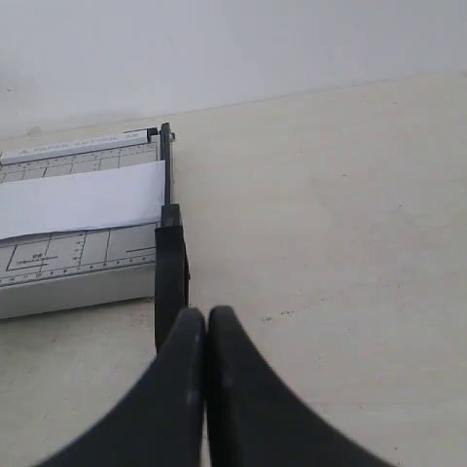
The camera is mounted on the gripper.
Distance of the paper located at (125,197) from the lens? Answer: 44.0 cm
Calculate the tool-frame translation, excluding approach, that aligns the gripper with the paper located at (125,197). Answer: Left 7.3 cm and down 6.7 cm
